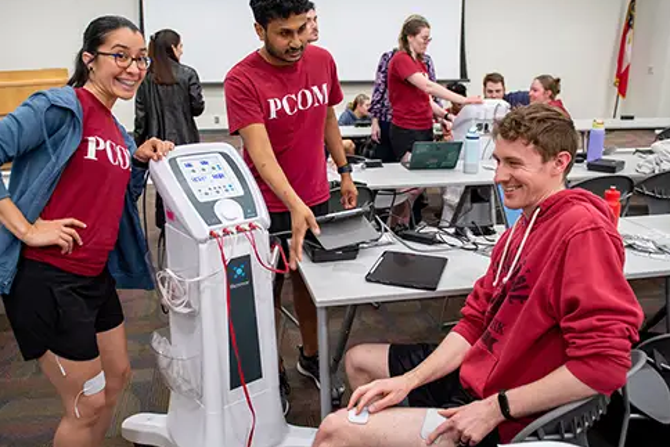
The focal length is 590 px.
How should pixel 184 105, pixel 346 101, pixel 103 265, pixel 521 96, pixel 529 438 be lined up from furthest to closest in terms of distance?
pixel 346 101 → pixel 521 96 → pixel 184 105 → pixel 103 265 → pixel 529 438

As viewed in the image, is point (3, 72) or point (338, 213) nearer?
point (338, 213)

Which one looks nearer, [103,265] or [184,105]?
[103,265]

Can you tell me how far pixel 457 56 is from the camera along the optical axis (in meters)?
7.79

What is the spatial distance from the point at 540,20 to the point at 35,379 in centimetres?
772

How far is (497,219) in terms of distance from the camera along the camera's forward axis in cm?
373

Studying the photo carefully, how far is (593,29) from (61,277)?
8581 mm

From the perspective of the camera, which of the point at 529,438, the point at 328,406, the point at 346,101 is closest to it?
the point at 529,438

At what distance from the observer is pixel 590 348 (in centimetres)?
124

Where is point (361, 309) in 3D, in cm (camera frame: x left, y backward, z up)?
(-15, -334, -48)

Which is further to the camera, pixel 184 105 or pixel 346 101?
pixel 346 101

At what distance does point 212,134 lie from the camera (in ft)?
23.7

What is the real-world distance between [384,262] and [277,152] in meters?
0.56

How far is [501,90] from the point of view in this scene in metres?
5.20

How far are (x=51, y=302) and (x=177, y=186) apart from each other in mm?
457

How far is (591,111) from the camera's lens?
28.4ft

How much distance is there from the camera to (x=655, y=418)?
1287 mm

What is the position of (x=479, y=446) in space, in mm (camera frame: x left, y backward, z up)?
(-336, -1397, -520)

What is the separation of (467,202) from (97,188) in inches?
103

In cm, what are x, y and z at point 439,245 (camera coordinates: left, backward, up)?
(-39, -226, -8)

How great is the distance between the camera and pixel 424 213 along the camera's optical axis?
5.10 metres

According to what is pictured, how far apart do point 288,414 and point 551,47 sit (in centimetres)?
744

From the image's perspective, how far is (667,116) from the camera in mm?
8216
